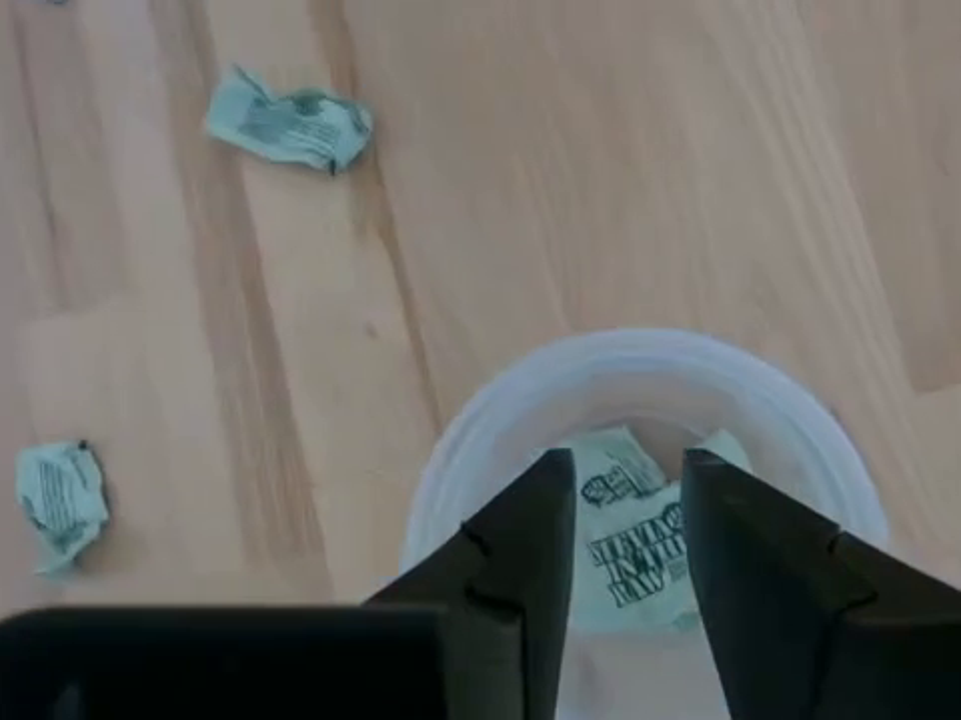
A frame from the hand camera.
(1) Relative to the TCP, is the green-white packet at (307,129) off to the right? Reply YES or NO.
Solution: NO
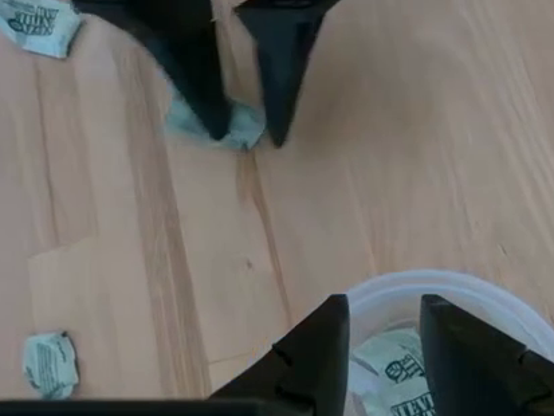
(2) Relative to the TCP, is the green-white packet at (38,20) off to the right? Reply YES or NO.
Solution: NO
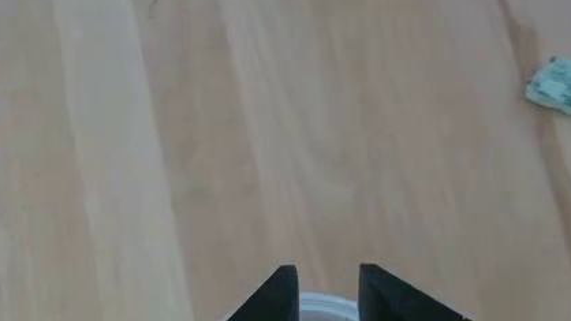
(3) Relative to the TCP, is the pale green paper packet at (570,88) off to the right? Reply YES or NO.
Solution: YES
